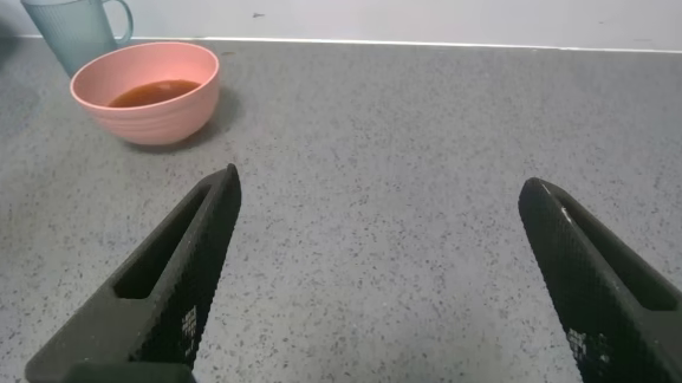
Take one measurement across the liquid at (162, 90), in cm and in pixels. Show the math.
Physical size ≈ 9.7 cm
Opposite edges: (108, 104), (194, 82)
Size in the image = √((194 - 108)² + (104 - 82)²) = 89 px
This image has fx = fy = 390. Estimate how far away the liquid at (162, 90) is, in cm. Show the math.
Depth = focal length · physical size / size in the image = 390 · 9.7 / 89 = 42.5 cm
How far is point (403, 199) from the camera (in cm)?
36.9
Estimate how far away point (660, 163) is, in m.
0.407
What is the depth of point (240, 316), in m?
0.281
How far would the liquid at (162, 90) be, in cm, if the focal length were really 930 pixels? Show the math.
Depth = focal length · physical size / size in the image = 930 · 9.7 / 89 = 101.4 cm
